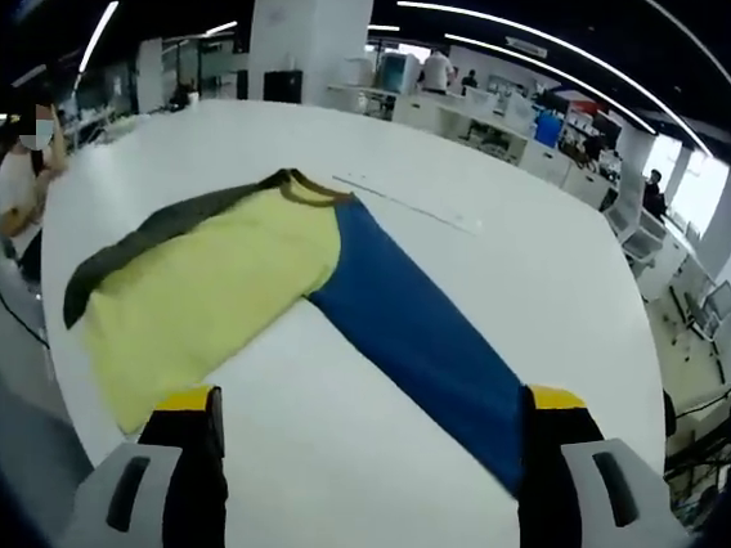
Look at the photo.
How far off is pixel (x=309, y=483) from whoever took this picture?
15.5 centimetres from the camera.
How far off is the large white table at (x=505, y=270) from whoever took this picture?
36.5 centimetres from the camera.
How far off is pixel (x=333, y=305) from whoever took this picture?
28.2 centimetres from the camera.
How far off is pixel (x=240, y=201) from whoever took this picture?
39.8 centimetres from the camera.
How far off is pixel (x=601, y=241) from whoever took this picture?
52.3 centimetres from the camera.
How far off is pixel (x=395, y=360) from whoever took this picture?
24.3 centimetres from the camera.
